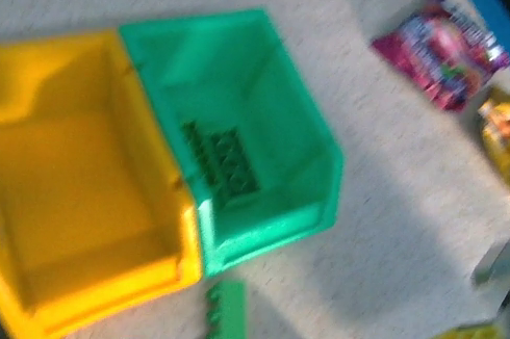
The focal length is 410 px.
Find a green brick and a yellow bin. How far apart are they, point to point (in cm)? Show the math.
Green brick: at (226, 316), depth ≈ 28.4 cm
Yellow bin: at (71, 200), depth ≈ 30.5 cm
Gap across the image ≈ 14.5 cm
Depth gap = 30.5 - 28.4 = 2.1 cm
Total distance = √(gap across the image² + depth gap²) = √(14.5² + 2.1²) = 14.7 cm
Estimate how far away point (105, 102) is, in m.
0.326
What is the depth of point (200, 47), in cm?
32.2
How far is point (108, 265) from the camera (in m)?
0.298
